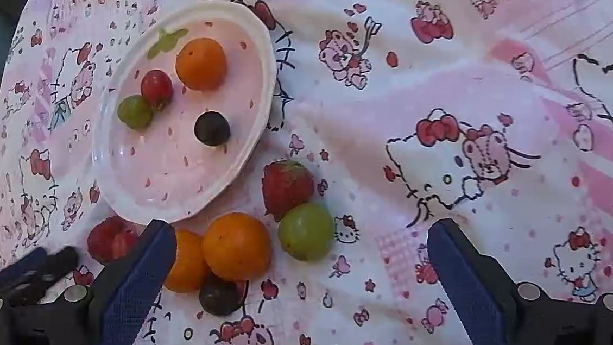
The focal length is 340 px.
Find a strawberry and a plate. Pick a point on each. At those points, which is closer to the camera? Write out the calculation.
Strawberry: pixel (286, 185), depth ≈ 18.7 cm
Plate: pixel (156, 173), depth ≈ 26.5 cm
Compare the depths: 18.7 < 26.5
Answer: strawberry
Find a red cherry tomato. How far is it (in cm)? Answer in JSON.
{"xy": [156, 87], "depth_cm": 27.2}
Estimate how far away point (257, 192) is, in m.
0.216
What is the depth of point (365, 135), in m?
0.181
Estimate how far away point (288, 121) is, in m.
0.215
